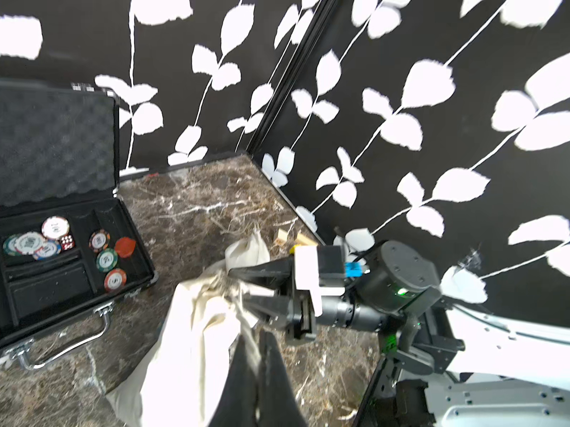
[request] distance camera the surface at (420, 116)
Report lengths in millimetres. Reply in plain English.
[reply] The surface at (420, 116) is at a depth of 625 mm.
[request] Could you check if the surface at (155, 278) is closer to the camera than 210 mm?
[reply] No
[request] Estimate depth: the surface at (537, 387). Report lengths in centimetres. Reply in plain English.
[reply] The surface at (537, 387) appears at a camera distance of 37.8 cm.
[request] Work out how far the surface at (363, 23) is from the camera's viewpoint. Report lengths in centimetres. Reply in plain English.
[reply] The surface at (363, 23) sits 62.7 cm from the camera.
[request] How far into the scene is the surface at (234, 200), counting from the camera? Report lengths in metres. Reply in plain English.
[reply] The range from the camera to the surface at (234, 200) is 0.712 m.
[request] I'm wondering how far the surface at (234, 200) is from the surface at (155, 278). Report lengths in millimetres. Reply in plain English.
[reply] The 3D distance between the surface at (155, 278) and the surface at (234, 200) comes to 330 mm.
